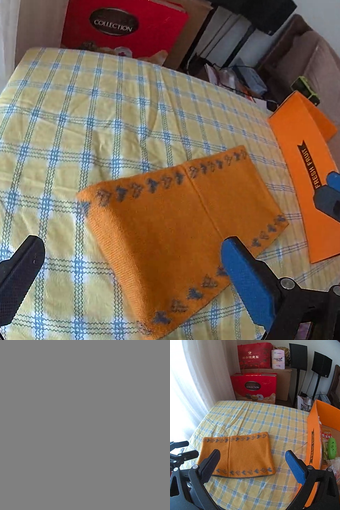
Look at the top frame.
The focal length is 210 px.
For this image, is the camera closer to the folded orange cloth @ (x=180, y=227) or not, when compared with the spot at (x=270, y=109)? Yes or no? Yes.
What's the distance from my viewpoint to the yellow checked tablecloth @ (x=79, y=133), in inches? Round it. 8 in.
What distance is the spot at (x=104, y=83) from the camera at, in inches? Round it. 10 in.
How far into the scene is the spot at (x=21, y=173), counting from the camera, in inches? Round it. 6 in.
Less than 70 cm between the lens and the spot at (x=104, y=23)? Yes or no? Yes.
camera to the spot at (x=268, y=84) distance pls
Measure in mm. 913 mm.
